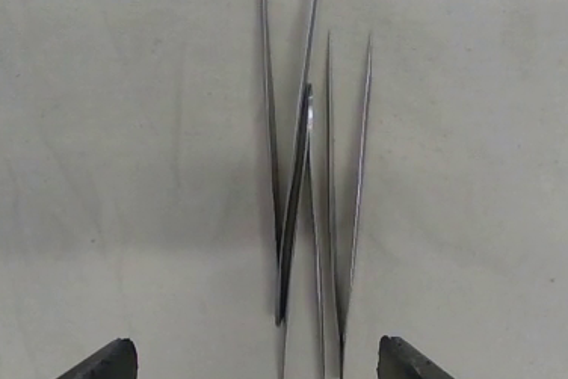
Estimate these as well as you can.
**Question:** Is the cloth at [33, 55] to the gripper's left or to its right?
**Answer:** Left, no doubt.

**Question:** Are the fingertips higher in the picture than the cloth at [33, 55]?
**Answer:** No.

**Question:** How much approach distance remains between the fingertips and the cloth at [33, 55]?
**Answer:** 8.3 cm from the fingertips.

